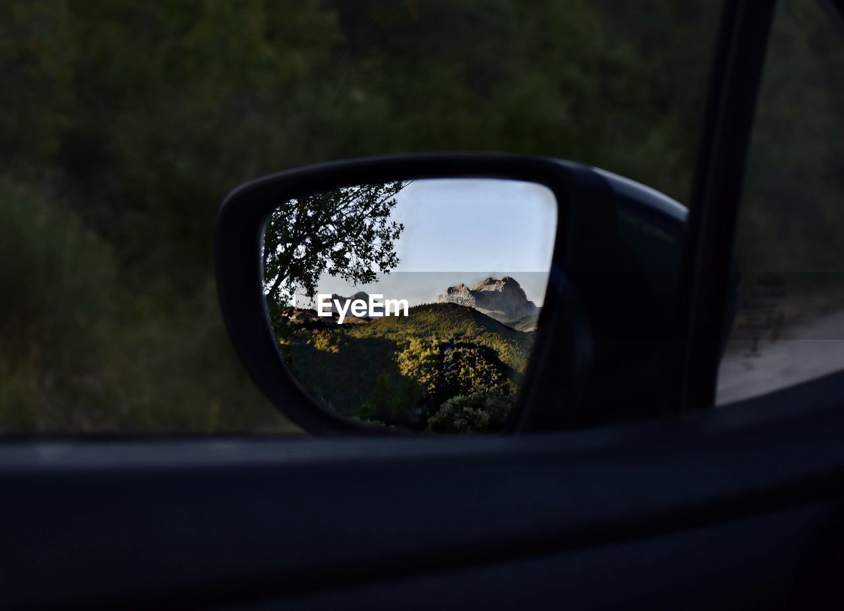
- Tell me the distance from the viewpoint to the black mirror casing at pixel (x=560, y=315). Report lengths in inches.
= 25.8
